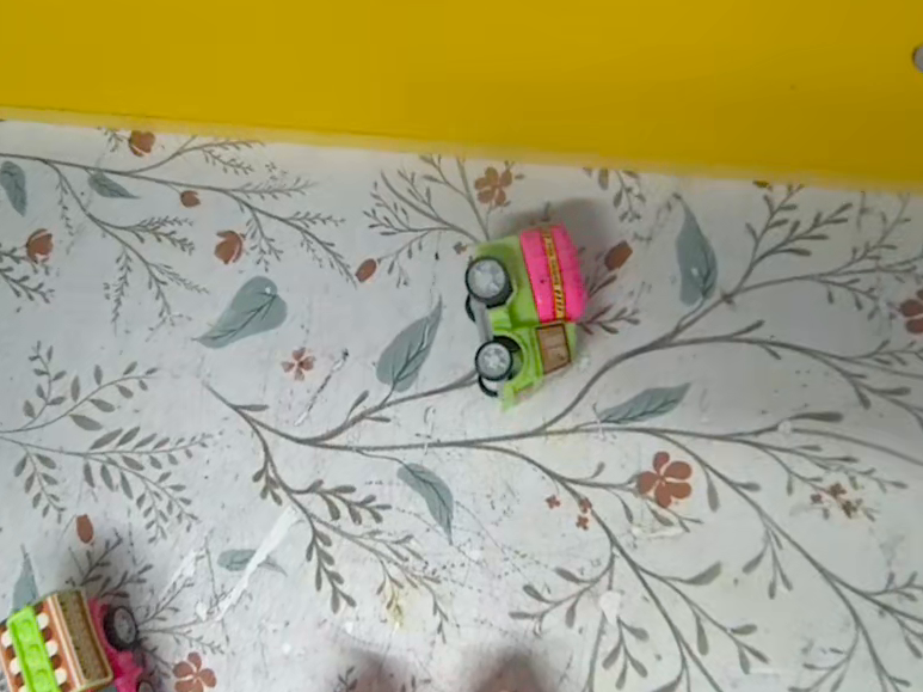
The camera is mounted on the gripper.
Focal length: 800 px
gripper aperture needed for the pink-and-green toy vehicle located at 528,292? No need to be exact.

To grasp the pink-and-green toy vehicle located at 528,292, the gripper must open about 3 cm.

